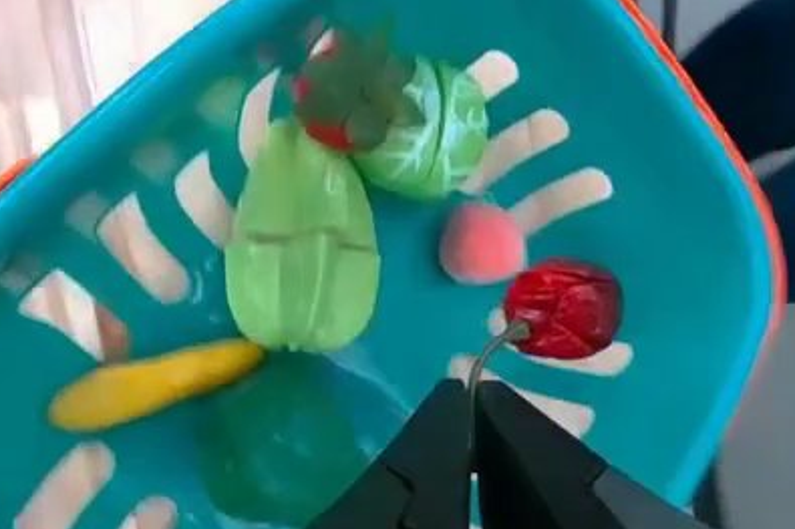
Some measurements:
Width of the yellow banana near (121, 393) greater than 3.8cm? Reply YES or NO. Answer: NO
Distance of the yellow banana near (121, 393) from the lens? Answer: I'd say 0.20m.
